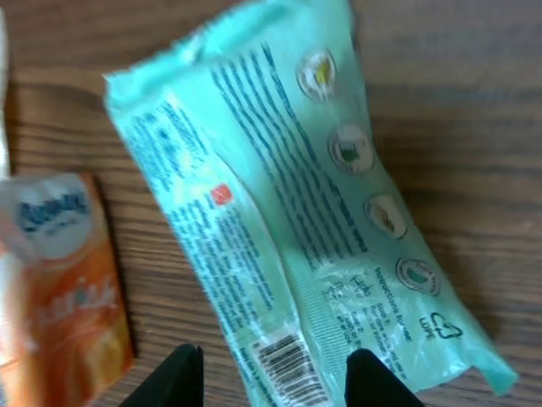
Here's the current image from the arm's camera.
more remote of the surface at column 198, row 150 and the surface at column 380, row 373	The surface at column 198, row 150
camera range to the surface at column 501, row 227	5.0 inches
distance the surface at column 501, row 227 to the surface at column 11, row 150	7.0 inches
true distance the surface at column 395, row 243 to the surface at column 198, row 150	2.3 inches
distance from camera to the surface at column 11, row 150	6.8 inches
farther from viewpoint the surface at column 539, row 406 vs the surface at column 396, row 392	The surface at column 539, row 406
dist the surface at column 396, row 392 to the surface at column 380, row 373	0.3 inches
